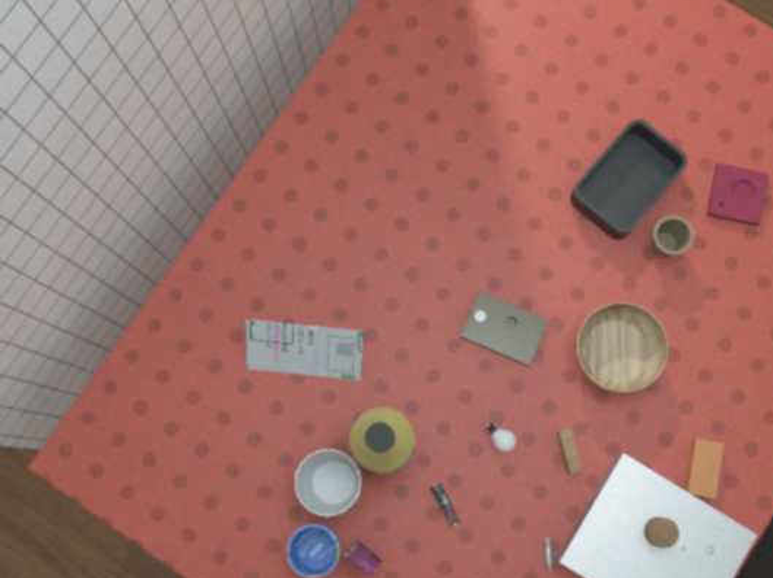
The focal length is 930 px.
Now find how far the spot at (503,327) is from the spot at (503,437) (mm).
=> 130
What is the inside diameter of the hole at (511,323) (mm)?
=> 16
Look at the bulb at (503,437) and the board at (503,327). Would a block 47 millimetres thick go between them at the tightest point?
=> yes
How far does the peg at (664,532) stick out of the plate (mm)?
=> 23
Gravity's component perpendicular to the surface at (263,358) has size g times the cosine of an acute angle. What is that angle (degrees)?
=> 35
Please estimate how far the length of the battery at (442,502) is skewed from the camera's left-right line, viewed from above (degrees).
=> 63
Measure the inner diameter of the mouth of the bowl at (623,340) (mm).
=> 101
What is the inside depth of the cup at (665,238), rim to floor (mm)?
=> 38
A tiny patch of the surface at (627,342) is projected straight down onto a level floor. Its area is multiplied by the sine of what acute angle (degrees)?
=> 90
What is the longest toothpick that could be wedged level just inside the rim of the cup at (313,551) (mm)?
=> 52
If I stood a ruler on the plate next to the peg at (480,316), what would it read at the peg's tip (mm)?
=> 7
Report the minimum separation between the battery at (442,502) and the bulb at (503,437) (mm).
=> 76
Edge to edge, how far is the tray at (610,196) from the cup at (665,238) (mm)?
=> 18
